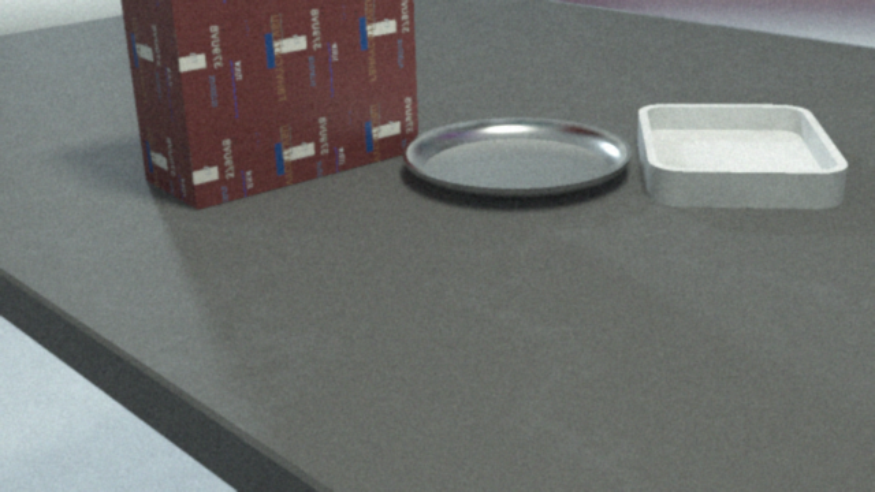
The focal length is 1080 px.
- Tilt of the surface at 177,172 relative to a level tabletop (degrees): 90°
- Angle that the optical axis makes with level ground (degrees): 23°
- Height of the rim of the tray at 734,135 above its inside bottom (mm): 15 mm
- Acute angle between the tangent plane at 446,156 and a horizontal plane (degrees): 2°
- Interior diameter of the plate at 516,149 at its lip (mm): 127 mm
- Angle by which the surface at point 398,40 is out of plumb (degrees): 0°
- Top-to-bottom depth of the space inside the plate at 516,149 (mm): 10 mm
